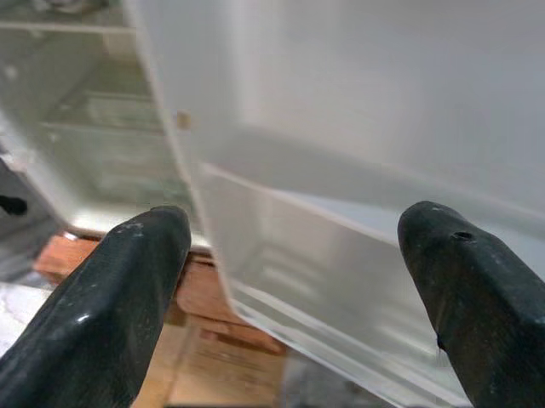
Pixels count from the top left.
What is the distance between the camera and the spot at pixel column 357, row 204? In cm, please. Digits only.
29.6
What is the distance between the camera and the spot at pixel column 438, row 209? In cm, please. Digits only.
9.3
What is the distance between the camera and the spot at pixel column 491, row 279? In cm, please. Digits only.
6.3
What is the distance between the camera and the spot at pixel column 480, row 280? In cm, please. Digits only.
6.5
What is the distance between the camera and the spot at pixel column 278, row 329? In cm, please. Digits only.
52.0
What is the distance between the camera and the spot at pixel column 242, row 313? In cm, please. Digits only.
53.1
